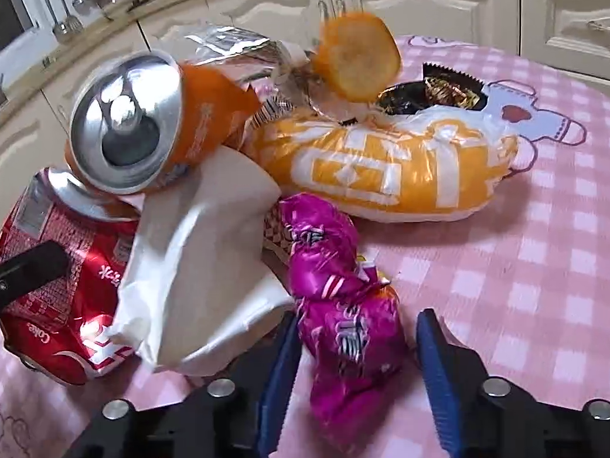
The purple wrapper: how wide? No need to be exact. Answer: The real width of the purple wrapper is roughly 3cm.
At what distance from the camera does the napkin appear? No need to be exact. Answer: In camera coordinates, the napkin has a depth of 11cm.
